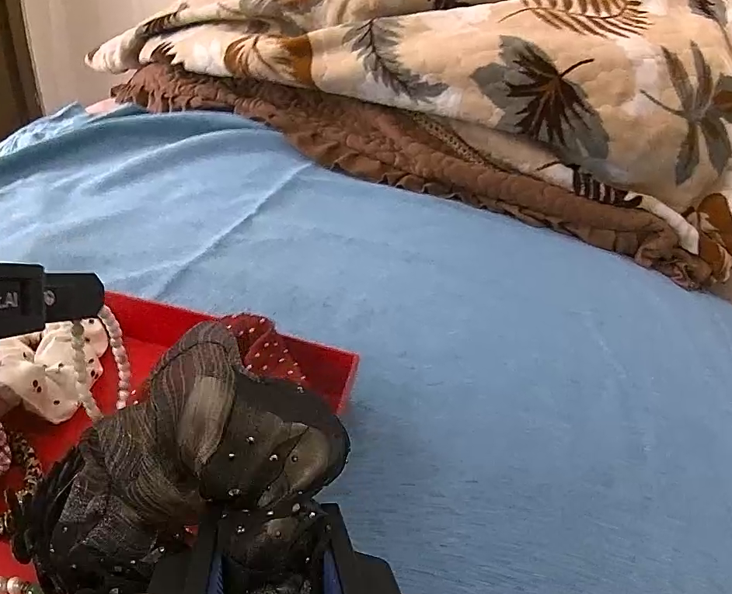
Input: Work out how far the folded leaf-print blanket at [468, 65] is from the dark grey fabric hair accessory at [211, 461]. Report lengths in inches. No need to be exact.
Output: 17
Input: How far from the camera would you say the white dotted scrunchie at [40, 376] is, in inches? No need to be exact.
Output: 8
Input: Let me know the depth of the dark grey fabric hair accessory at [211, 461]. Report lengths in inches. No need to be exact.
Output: 4
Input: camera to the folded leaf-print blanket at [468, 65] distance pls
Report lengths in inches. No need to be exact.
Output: 17
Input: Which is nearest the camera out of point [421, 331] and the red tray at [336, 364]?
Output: red tray at [336, 364]
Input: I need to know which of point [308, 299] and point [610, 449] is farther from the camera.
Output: point [308, 299]
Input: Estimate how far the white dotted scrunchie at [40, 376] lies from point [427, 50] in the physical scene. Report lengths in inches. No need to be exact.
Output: 17
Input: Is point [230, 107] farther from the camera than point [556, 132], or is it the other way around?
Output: point [230, 107]
